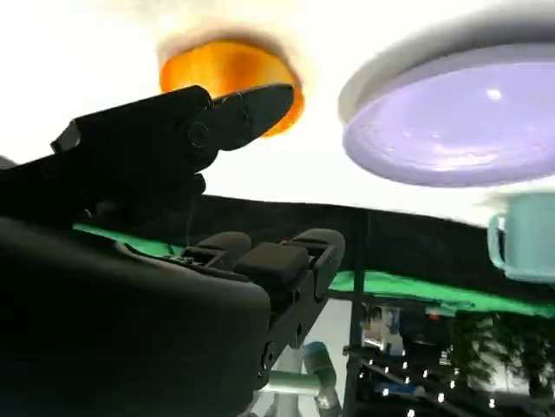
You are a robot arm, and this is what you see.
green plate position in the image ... Not in the image
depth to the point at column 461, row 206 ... 47.5 cm
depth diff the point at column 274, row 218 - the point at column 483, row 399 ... -298.9 cm
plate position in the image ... column 460, row 122
